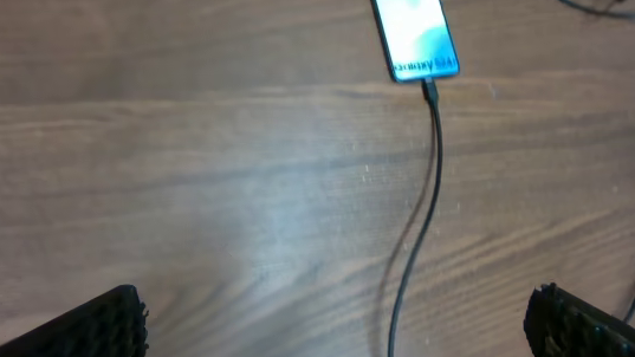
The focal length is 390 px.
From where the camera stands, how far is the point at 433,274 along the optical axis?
349 mm

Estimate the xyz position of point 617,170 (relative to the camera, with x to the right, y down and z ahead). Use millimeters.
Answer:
(335, -9, 415)

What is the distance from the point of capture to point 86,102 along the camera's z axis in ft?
1.044

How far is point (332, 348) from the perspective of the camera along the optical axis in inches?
12.57

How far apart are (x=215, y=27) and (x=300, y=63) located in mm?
84

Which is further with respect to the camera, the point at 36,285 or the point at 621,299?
the point at 621,299

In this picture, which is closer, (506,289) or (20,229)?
(20,229)

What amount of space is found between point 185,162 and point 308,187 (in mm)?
106

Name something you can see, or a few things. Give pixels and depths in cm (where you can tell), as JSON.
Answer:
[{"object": "phone", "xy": [414, 17], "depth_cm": 38.7}, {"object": "cable", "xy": [422, 231]}]

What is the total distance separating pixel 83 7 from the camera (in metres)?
0.333

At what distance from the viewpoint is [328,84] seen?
364 mm

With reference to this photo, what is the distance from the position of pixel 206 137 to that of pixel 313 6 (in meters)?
0.170

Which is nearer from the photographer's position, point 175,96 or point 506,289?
point 175,96

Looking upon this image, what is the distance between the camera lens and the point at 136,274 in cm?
30.1

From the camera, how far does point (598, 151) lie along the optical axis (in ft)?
1.360

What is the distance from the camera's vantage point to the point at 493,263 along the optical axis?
0.363 m

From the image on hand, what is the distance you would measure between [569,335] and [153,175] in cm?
30.7

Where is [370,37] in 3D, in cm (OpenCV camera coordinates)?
(5.4, -14.2, 38.3)
